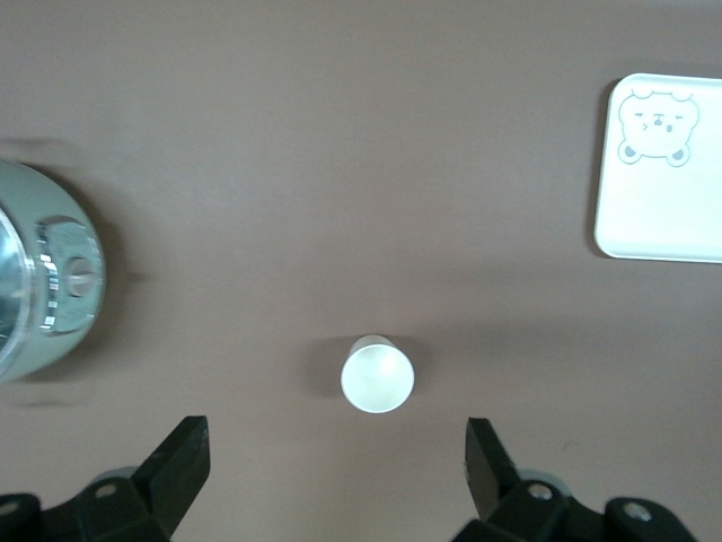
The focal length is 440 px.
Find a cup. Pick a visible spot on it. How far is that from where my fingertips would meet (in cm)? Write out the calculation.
Where the fingertips would meet: pixel (337, 441), depth ≈ 16.4 cm
Cup: pixel (378, 376), depth ≈ 46.9 cm
Forward = object depth − fingertip depth = 46.9 − 16.4 = 30.5 cm
Right of the fingertips ≈ 2.5 cm
Down from the fingertips ≈ 4.6 cm
Distance = √(forward² + right² + down²) = √(30.5² + 2.5² + 4.6²) = 30.9 cm
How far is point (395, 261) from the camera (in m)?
0.54
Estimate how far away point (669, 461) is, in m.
0.59
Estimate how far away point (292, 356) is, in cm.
55.0
